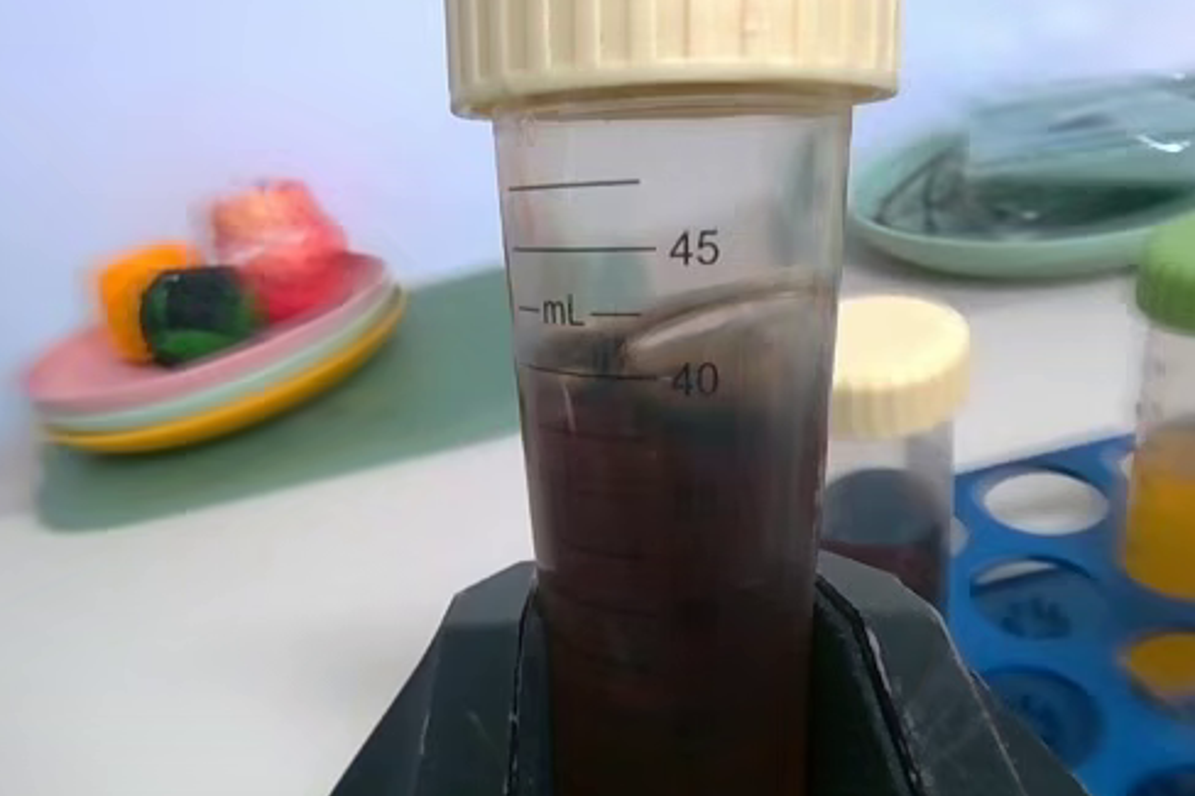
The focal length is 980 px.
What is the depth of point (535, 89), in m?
0.065
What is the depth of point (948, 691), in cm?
6.8
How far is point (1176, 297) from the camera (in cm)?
16.7
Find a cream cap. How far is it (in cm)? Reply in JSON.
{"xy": [569, 3], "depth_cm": 6.2}
